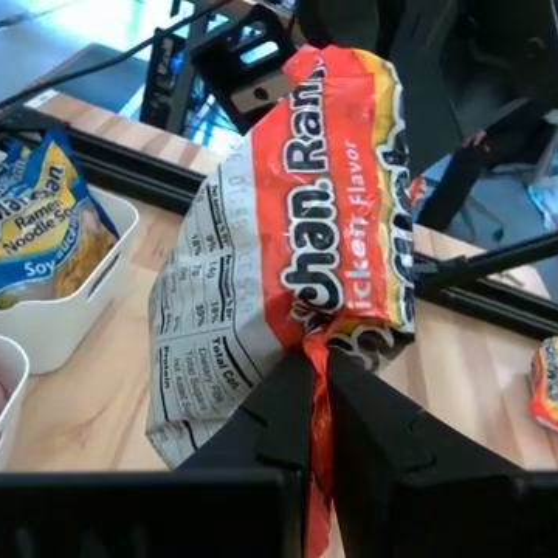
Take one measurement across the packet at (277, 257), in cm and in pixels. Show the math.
Real span ≈ 5.9 cm
Edge pixels: (170, 254), (412, 261)
Span in pixels = sqrt((412 - 170)^2 + (261 - 254)^2) = 242 px
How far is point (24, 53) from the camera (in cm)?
269.4
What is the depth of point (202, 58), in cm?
21.0
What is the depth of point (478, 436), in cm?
47.3
